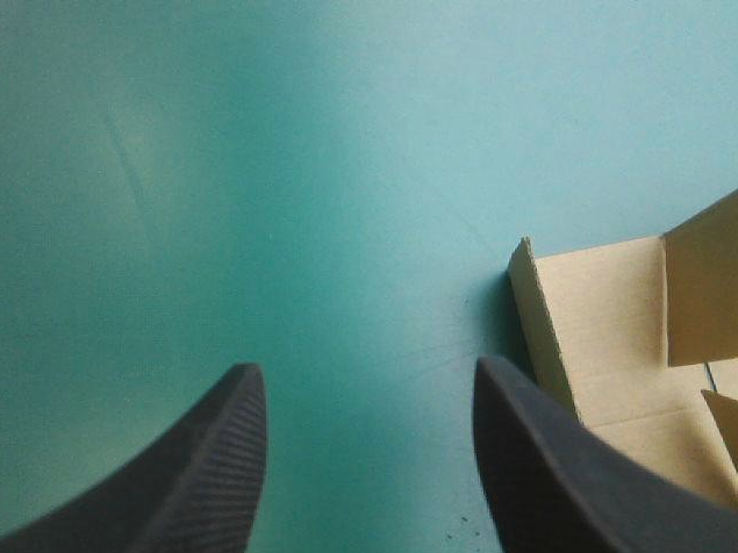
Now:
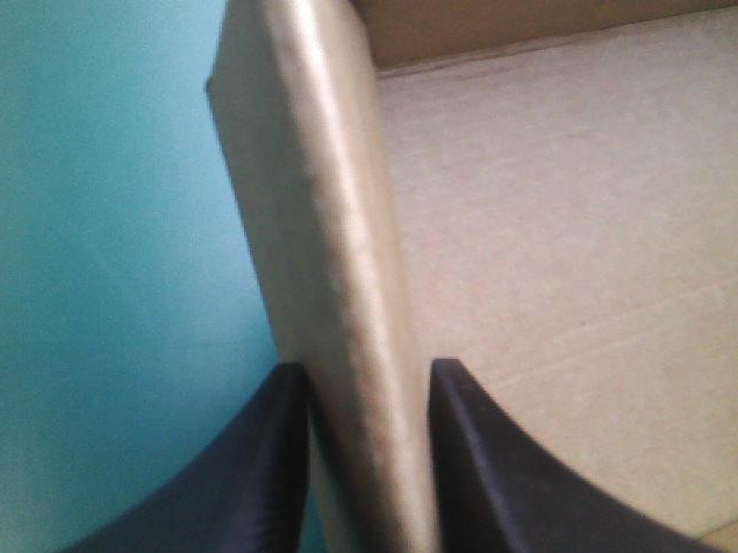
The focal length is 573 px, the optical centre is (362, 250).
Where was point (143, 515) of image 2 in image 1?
on the gripper
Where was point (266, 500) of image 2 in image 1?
on the gripper
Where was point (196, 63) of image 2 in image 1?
[551, 75]
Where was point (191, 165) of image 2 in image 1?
[557, 168]
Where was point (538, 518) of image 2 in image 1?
on the gripper
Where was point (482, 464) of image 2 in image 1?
on the gripper
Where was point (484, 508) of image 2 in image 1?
on the gripper
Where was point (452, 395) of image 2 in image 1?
on the gripper
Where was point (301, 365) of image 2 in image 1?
on the gripper
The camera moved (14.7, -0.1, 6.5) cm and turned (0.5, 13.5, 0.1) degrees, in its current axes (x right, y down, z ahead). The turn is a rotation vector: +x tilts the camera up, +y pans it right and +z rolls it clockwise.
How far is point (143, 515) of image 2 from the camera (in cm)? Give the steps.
Match in image 1: it moves with the camera, so can't triangulate
Depth: about 6.8 cm
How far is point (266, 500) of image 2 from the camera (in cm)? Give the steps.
Match in image 1: it moves with the camera, so can't triangulate
Depth: about 7.8 cm
